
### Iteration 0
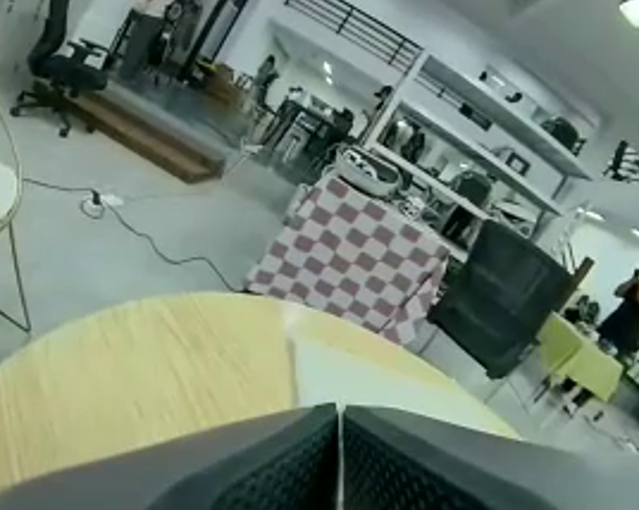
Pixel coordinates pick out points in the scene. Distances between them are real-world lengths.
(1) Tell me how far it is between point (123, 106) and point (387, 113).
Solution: 2.41 meters
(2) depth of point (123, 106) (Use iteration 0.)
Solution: 2.97 meters

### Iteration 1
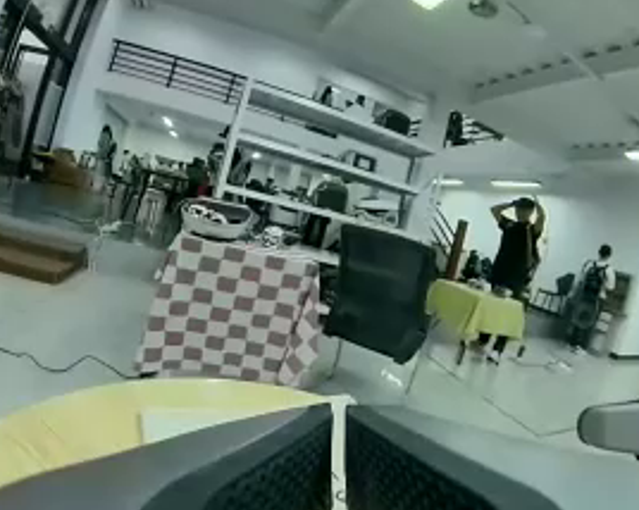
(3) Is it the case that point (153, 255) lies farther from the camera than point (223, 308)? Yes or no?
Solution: Yes
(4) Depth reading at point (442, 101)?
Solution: 3.72 meters
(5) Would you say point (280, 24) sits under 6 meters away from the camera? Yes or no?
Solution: Yes
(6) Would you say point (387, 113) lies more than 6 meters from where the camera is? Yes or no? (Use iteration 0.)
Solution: No
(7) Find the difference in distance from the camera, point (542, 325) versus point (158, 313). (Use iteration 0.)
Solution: 1.12 meters
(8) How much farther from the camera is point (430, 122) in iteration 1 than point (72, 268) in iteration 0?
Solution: 2.45 meters
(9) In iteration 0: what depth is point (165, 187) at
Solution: 2.40 meters
